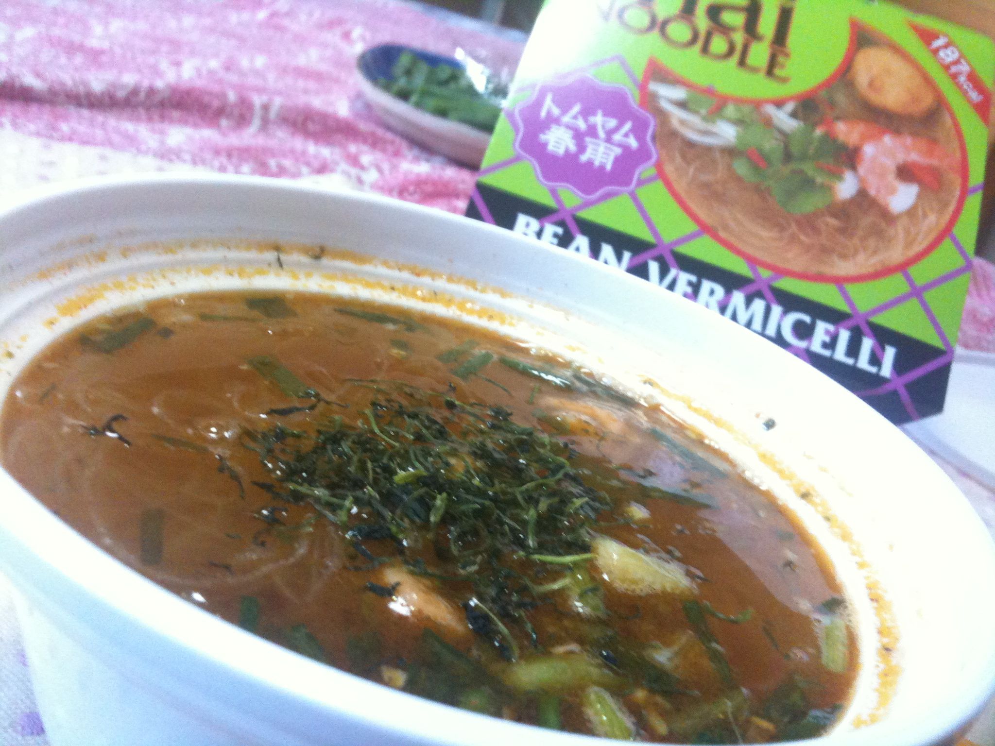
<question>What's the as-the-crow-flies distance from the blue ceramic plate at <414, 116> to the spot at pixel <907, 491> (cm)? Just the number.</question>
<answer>27.6</answer>
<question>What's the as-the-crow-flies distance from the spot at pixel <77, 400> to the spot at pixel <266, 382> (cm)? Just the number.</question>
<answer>4.8</answer>
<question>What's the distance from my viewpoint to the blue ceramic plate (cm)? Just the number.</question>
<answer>48.7</answer>
